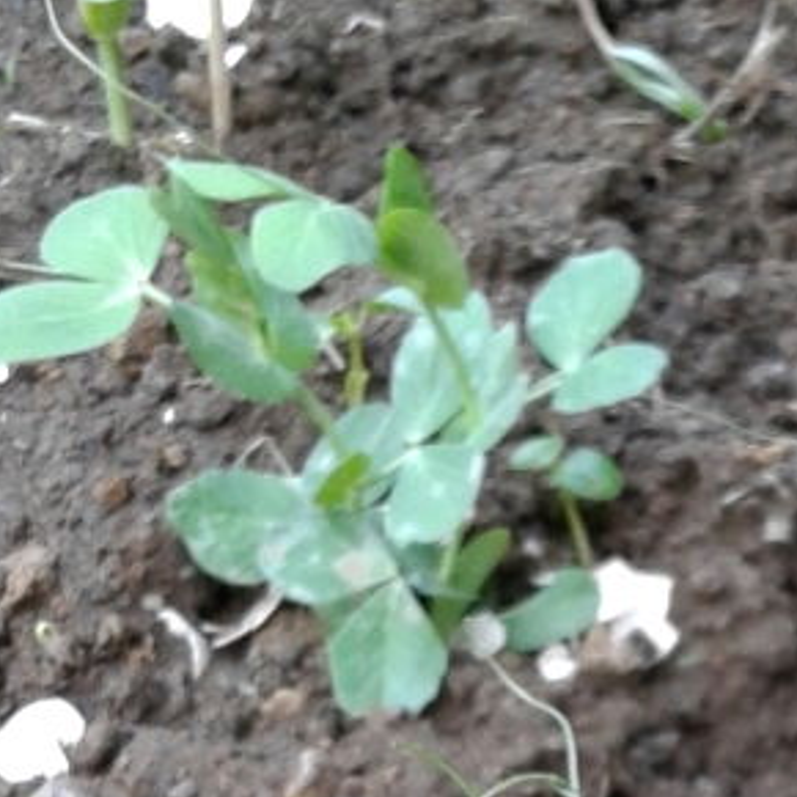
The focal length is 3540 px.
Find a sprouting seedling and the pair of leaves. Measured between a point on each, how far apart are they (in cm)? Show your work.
Sprouting seedling: pixel (364, 446), depth ≈ 61.2 cm
Pair of leaves: pixel (81, 284), depth ≈ 59.9 cm
Difference across the image ≈ 5.4 cm
Depth difference = 61.2 - 59.9 = 1.3 cm
Straight-line distance = √(difference across the image² + depth difference²) = √(5.4² + 1.3²) = 5.6 cm
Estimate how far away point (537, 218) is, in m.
0.66
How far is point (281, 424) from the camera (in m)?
0.65
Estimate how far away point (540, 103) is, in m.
0.69
